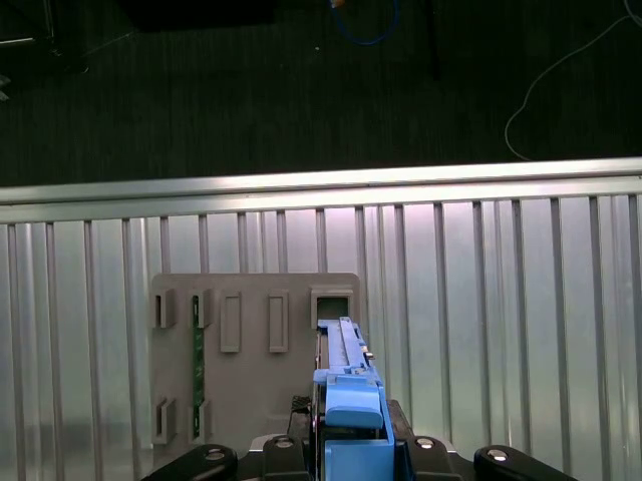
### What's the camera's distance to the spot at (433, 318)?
40.2 centimeters

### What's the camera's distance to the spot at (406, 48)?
121.5 centimeters

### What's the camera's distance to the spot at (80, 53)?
120.6 centimeters

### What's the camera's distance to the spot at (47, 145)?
121.0 centimeters

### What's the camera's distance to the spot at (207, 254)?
40.1 centimeters

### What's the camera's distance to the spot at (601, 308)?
40.2 centimeters

